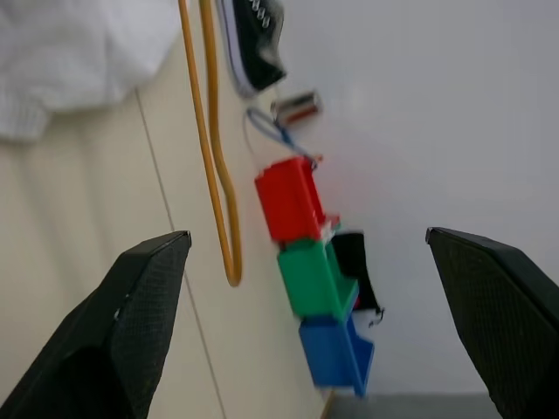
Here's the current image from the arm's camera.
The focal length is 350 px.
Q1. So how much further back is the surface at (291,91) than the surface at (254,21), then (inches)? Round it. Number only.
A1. 5

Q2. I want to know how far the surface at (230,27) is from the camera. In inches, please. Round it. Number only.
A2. 20

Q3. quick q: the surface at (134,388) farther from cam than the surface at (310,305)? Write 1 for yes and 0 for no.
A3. 0

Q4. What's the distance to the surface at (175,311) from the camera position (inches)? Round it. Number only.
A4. 4

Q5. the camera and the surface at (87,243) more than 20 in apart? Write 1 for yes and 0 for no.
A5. 0

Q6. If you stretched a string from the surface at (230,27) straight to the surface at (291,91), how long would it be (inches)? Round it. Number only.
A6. 7

